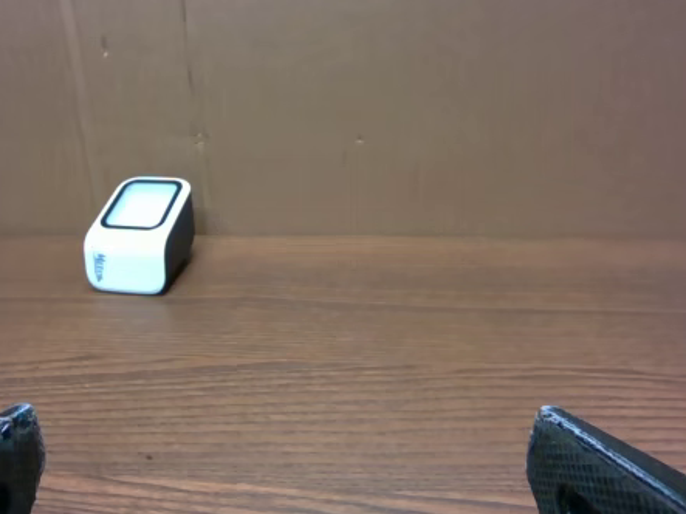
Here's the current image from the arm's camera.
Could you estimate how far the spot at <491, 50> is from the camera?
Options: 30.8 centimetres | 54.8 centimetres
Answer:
54.8 centimetres
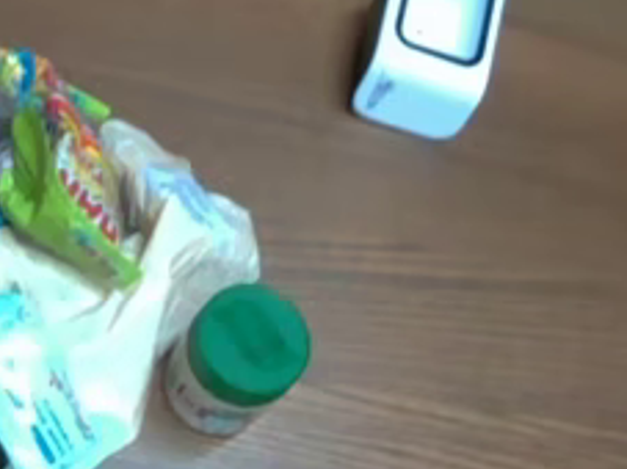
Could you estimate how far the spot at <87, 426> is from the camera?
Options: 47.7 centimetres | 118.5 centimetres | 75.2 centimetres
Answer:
47.7 centimetres
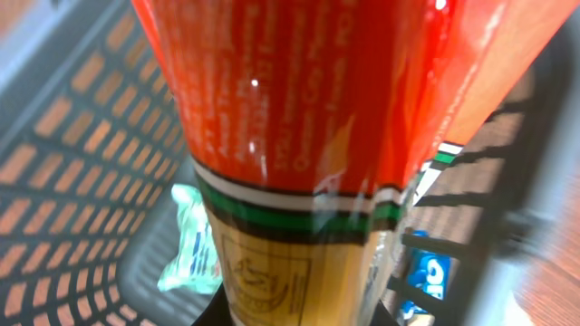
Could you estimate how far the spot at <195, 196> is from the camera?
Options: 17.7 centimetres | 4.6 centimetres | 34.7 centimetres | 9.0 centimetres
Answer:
34.7 centimetres
